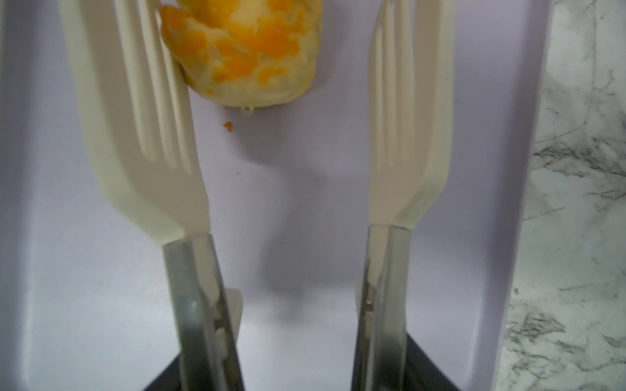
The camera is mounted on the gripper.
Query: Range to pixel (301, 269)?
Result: 4.9 inches
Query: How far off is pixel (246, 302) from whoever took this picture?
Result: 4.8 inches
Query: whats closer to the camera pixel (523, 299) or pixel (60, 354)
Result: pixel (60, 354)
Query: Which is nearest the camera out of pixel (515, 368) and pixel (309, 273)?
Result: pixel (309, 273)
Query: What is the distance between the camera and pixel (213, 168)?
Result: 4.5 inches
